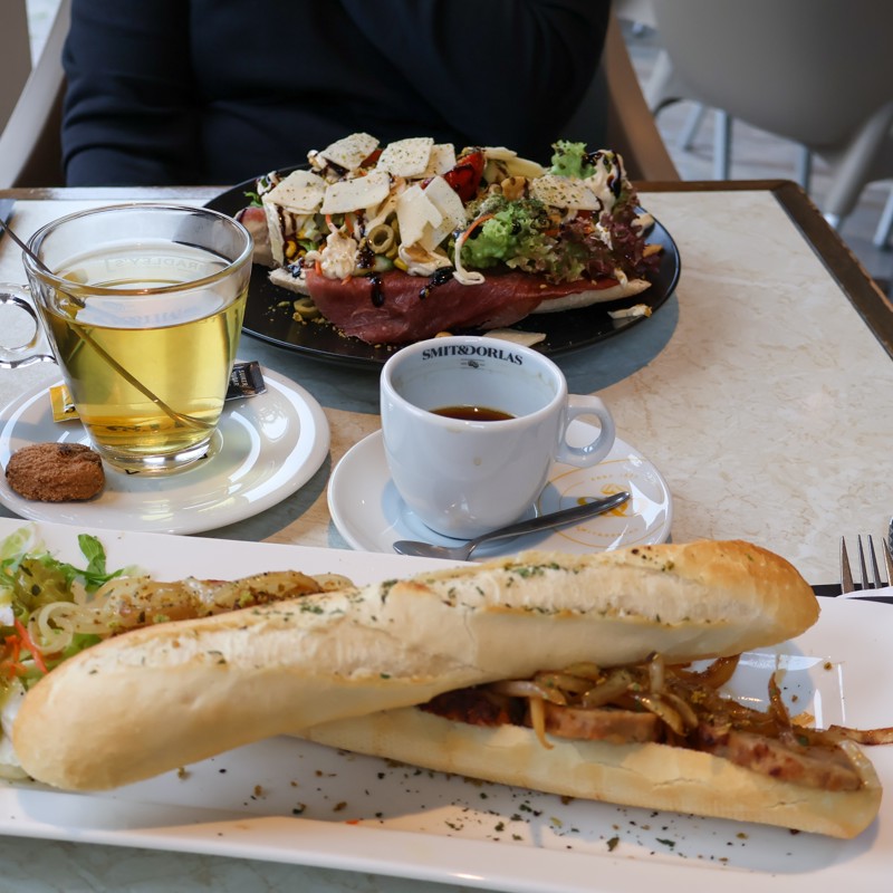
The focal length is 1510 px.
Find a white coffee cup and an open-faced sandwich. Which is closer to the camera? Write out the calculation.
White coffee cup: at (477, 450), depth ≈ 62.1 cm
Open-faced sandwich: at (450, 233), depth ≈ 82.6 cm
Comparison: 62.1 < 82.6
Closer to the camera: white coffee cup
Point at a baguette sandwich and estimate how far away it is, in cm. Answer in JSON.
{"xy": [474, 662], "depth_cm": 52.8}
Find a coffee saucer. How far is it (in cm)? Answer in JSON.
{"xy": [566, 488], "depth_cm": 68.0}
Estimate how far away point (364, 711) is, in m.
0.528
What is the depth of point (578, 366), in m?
0.811
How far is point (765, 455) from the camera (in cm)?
73.5
